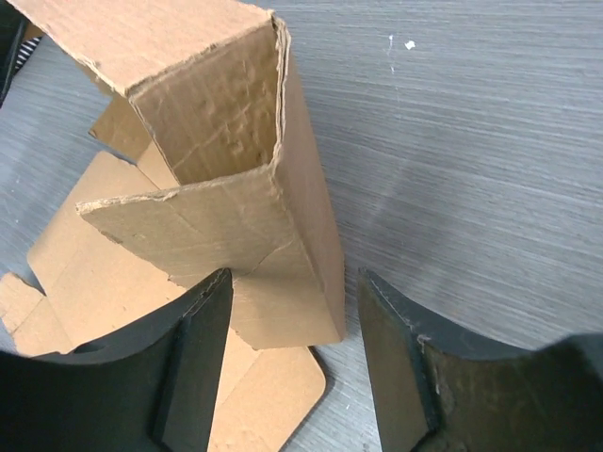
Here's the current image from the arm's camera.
Prompt: The spot at (183, 395) and the spot at (448, 284): which of them is farther from the lens?
Response: The spot at (448, 284)

Prompt: i need the depth for the spot at (562, 158)
I need it in millimetres.
Response: 228 millimetres

Prompt: Determine the distance from the spot at (347, 123) to the spot at (461, 327). I need it in millimetres.
Response: 244 millimetres

Prompt: please estimate depth for the spot at (566, 317)
I need it in millimetres.
Response: 206 millimetres

Prompt: Is the separation between the spot at (347, 123) and the camera under 700 millimetres? Return a boolean.
Response: True

Prompt: Is the spot at (461, 327) located more distant from the camera compared to the spot at (485, 231)? Return a boolean.
Response: False

Prompt: need distance the spot at (562, 158) to the spot at (566, 317)
I need it in millimetres.
Response: 97 millimetres

